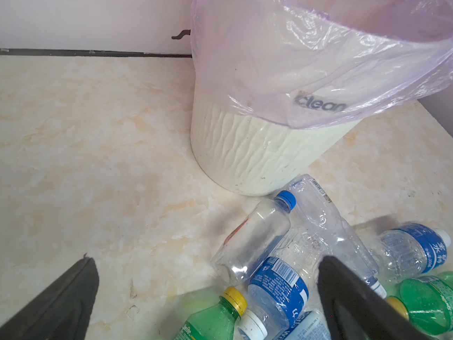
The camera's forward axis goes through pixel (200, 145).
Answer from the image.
what's the x/y/z offset of the green bottle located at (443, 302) from the fingertips in inches? camera axes: x right, y up, z backward 12.4, -6.0, -8.5
